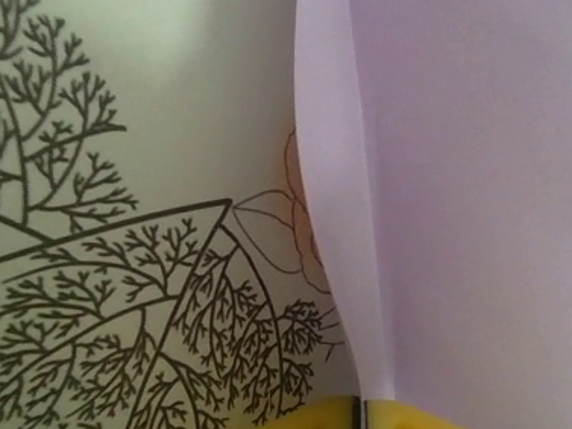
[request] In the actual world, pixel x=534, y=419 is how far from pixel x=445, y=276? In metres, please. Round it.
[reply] Close to 0.03 metres.
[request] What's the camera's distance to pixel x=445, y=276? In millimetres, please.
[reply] It's 103 millimetres away.
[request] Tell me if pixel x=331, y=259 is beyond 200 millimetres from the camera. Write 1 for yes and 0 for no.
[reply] 0
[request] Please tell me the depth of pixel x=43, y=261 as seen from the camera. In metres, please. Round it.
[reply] Close to 0.07 metres.
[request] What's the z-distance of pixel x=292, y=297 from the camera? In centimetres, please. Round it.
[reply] 9 centimetres.
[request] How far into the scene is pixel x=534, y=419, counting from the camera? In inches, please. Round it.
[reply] About 4 inches.
